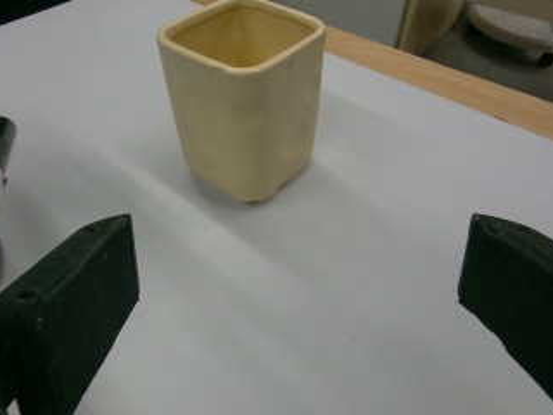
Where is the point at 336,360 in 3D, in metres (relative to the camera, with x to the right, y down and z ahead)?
(0.032, 0.083, 0.206)

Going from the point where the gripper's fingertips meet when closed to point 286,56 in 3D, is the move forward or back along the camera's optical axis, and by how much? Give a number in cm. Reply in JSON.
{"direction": "forward", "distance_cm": 8.7}

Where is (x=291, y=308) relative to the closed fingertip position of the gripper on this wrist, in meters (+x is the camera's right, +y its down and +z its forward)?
(0.003, 0.054, 0.112)

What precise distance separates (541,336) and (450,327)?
15.7 centimetres

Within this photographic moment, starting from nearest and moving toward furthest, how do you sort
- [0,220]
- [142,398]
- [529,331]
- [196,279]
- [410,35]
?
[529,331] < [142,398] < [196,279] < [0,220] < [410,35]

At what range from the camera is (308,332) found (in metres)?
0.216

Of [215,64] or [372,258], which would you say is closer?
[215,64]

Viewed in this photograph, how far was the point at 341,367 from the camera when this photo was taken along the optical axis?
8.01 inches

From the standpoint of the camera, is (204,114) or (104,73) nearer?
(204,114)

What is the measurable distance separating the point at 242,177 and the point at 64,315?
19.0 centimetres

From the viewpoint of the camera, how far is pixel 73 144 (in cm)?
32.1

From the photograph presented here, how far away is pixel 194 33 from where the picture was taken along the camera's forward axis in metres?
0.241

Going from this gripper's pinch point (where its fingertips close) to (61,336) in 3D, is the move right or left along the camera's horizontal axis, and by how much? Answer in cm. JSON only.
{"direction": "left", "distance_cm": 4.2}

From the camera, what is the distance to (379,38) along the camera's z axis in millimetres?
1461

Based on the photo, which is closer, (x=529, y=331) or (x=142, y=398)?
(x=529, y=331)

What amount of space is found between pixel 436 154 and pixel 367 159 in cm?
5.8

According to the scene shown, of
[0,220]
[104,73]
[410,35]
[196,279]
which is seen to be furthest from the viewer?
[410,35]

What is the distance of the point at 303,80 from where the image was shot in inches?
8.85

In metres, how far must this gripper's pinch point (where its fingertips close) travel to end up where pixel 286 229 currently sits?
0.151

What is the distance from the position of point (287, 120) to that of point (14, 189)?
8.75 inches

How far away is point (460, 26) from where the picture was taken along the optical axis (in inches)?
71.09

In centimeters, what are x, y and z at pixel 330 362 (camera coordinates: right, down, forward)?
(3.0, 8.4, 20.5)

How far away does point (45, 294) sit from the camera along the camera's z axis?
59 mm

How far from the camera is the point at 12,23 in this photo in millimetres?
474

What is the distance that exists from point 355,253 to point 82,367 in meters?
0.202

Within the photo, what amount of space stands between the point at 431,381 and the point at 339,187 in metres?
0.143

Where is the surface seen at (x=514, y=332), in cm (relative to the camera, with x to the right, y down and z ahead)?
(5.1, 2.7, 8.1)
